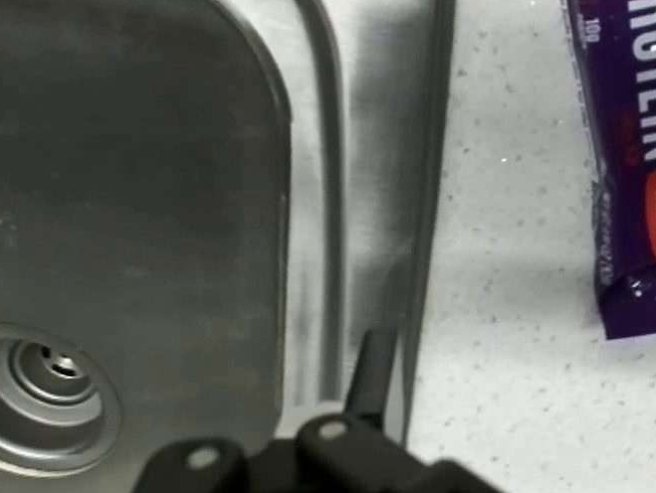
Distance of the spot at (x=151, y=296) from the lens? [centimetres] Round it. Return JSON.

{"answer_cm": 44}

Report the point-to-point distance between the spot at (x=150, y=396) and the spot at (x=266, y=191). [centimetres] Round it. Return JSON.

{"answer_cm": 16}

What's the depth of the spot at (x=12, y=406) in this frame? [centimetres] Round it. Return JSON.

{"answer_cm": 51}

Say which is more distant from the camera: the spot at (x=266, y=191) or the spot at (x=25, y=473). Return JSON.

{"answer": "spot at (x=25, y=473)"}

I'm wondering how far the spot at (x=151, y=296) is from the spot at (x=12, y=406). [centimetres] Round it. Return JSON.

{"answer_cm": 15}

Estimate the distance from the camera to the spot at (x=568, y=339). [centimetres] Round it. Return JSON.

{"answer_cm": 27}

